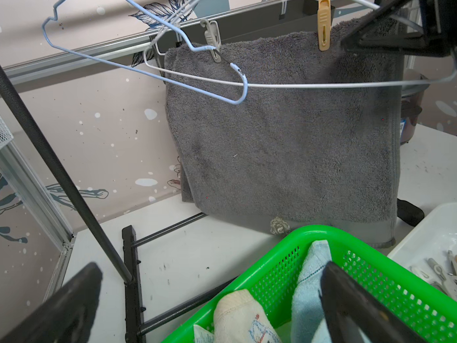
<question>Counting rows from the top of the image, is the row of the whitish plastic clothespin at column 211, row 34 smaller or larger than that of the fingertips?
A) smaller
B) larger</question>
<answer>A) smaller</answer>
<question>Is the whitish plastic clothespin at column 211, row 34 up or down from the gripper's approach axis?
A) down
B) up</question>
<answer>B) up</answer>
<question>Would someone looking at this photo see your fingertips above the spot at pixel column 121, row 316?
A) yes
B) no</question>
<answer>A) yes</answer>
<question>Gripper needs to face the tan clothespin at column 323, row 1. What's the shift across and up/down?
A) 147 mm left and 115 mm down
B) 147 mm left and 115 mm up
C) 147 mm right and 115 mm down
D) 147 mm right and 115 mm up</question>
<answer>D) 147 mm right and 115 mm up</answer>
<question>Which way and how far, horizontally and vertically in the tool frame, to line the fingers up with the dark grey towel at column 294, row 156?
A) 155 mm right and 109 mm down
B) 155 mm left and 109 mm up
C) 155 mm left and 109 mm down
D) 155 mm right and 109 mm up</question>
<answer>A) 155 mm right and 109 mm down</answer>
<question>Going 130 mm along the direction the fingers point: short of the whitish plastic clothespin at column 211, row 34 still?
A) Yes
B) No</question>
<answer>A) Yes</answer>
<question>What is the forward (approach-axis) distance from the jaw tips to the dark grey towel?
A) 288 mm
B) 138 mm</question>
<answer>A) 288 mm</answer>
